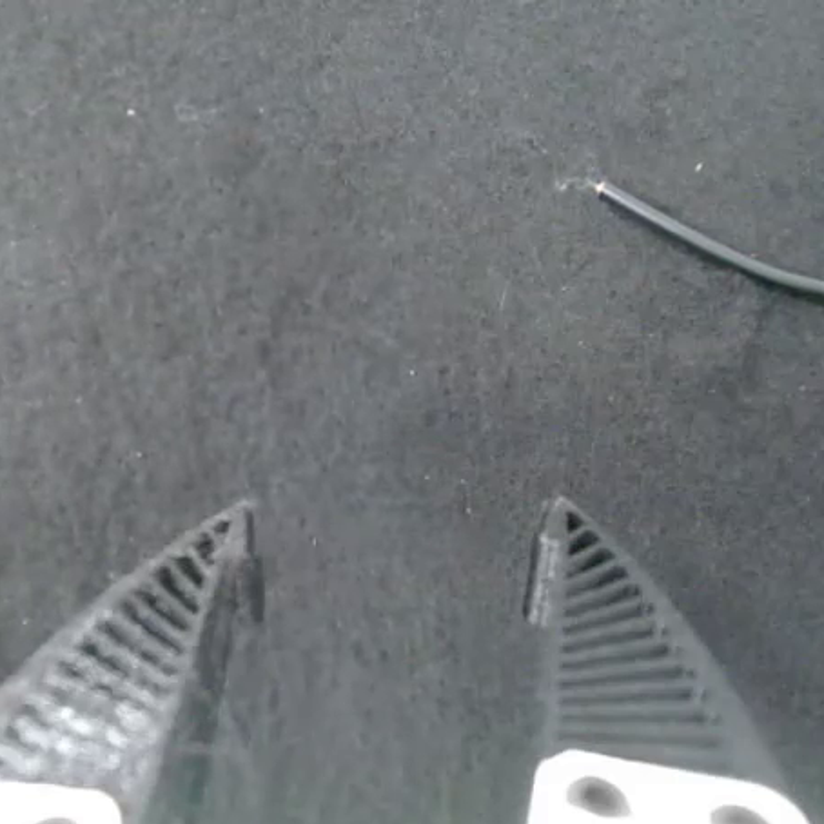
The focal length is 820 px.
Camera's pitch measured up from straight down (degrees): 11
